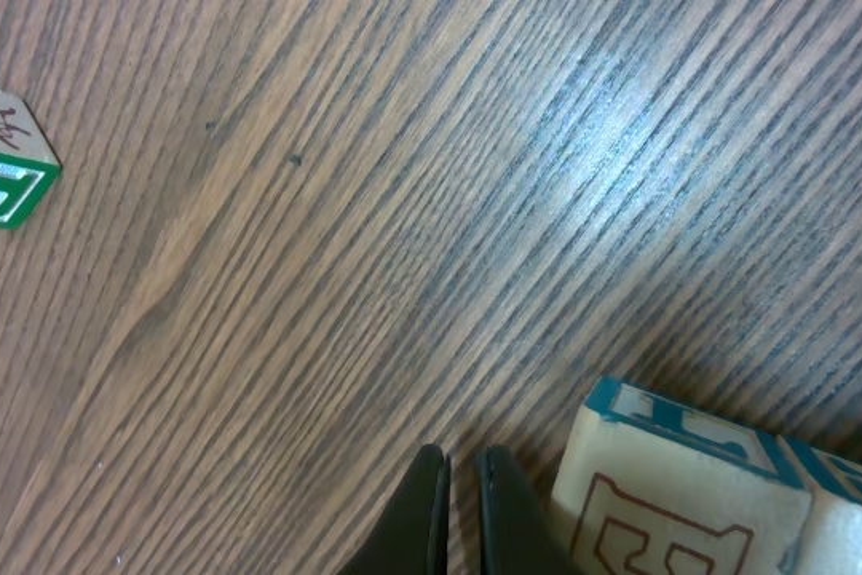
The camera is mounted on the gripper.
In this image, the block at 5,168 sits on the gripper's left.
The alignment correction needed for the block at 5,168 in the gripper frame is 0.129m left and 0.039m up.
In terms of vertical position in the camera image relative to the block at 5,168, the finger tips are further down.
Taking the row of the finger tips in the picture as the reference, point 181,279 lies above it.
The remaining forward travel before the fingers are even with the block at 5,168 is 0.075m.
